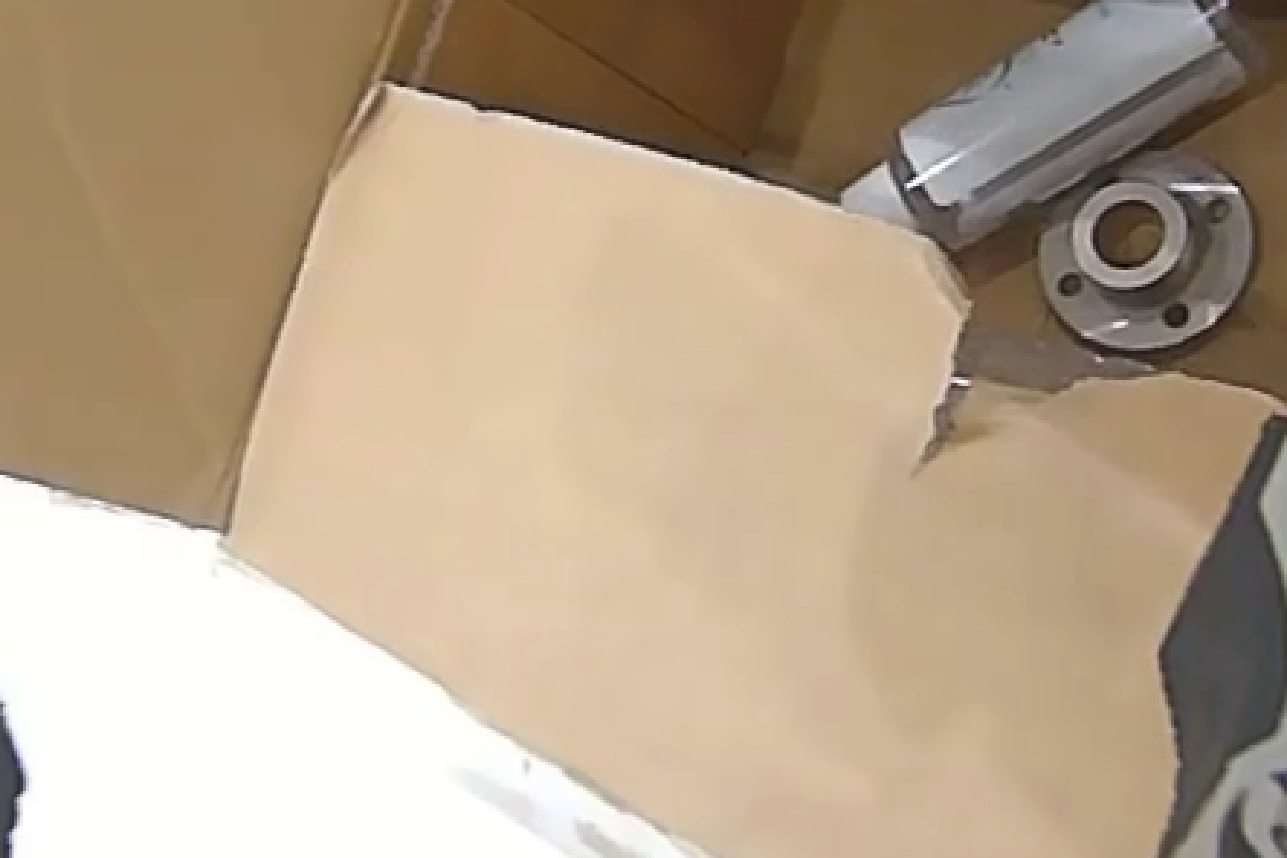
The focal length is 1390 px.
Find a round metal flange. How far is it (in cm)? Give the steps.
Pixel: (1149, 259)
Opposite edges: (1058, 319), (1246, 200)
Size in pixels = sqrt((1246 - 1058)**2 + (319 - 200)**2) = 222 px
Actual size ~ 5.7 cm
Distance = focal length * actual size / size in pixels = 1390 * 5.7 / 222 = 35.7 cm
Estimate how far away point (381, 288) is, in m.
0.320
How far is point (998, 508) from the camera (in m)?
0.231
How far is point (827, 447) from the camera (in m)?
0.250
